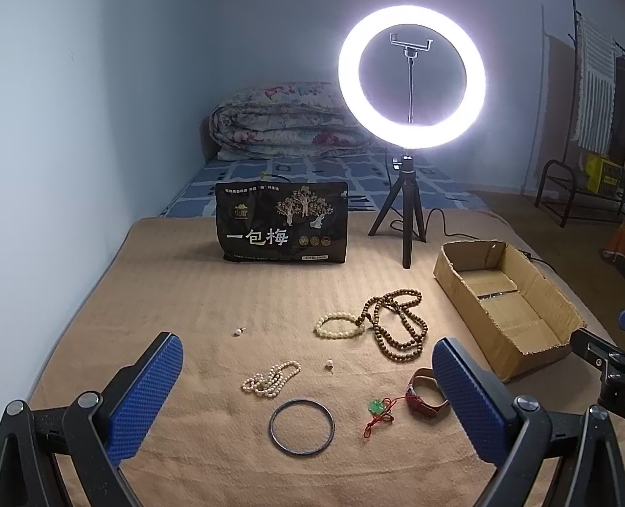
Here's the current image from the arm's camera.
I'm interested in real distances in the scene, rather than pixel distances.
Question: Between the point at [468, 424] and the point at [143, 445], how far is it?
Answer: approx. 32.7 cm

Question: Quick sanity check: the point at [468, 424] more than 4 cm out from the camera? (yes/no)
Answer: yes

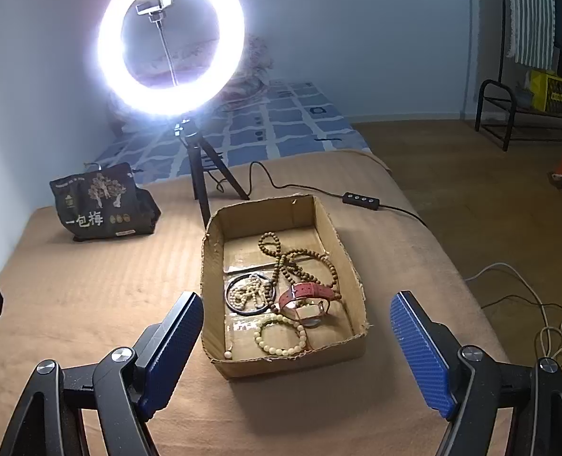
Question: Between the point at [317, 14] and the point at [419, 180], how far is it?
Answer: approx. 107.7 cm

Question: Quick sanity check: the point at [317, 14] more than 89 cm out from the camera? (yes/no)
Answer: yes

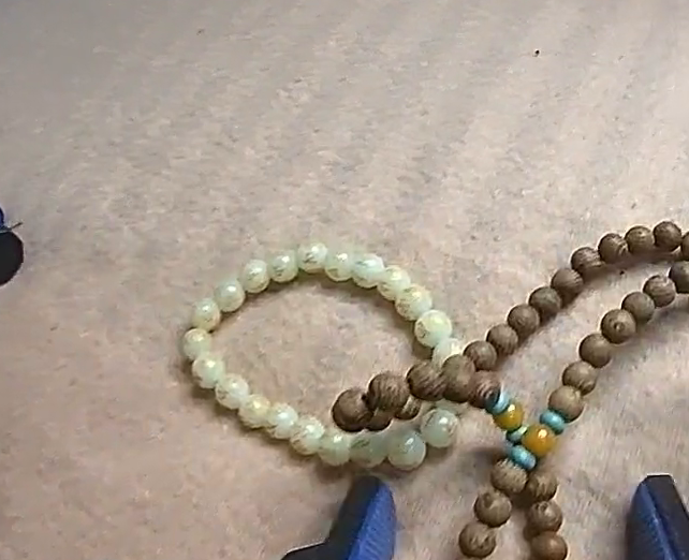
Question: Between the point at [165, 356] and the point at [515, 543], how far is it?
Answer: approx. 9.3 cm

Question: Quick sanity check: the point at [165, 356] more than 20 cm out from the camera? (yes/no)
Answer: no

